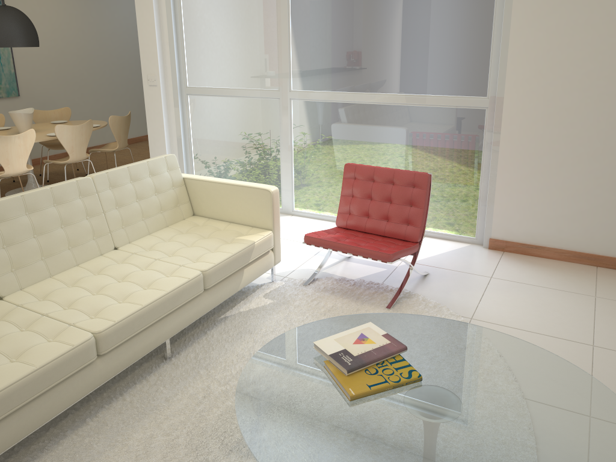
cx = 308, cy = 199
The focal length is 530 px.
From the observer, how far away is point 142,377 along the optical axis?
286cm

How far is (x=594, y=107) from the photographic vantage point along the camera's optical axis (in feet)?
12.9

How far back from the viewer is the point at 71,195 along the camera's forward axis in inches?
128

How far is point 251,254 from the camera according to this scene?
3.56m

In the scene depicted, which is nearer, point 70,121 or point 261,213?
point 261,213

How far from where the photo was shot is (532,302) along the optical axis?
12.0 feet

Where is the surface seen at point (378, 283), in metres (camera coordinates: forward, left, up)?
(3.93, -0.52, -0.62)

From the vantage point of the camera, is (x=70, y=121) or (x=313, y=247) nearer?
(x=313, y=247)

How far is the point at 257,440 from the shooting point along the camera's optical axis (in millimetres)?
1849

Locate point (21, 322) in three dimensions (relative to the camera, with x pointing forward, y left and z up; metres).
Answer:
(2.59, 1.39, -0.60)

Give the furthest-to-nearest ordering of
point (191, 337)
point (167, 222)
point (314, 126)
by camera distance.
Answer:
point (314, 126), point (167, 222), point (191, 337)

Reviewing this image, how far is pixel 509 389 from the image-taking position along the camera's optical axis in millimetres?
2100

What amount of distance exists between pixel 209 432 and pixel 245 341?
0.78 m

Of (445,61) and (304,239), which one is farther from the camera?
(445,61)

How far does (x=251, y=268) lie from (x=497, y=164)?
7.27 ft

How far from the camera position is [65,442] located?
94.6 inches

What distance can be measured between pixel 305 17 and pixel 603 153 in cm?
276

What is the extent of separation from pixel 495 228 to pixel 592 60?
1490mm

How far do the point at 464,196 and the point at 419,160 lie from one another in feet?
1.64

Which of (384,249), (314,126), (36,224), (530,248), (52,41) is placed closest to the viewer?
(36,224)

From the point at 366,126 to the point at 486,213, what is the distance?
4.32 ft

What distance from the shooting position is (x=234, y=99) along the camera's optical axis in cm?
551

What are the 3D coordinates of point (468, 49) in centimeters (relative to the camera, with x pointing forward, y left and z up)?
(430, -130, 122)
